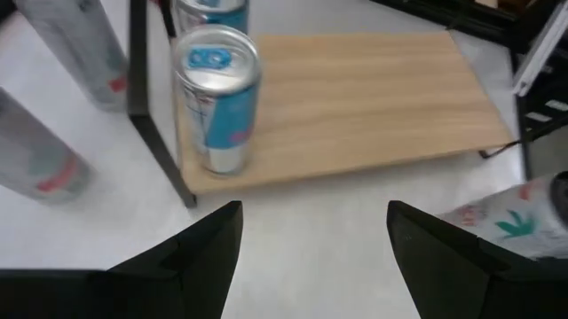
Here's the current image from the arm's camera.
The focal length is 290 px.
How far forward, along the gripper's axis, is the can located at <217, 67> from the tips of the jaws?
3.2 inches
Does reaching the can located at <217, 67> mean moving the hand left or right?
left
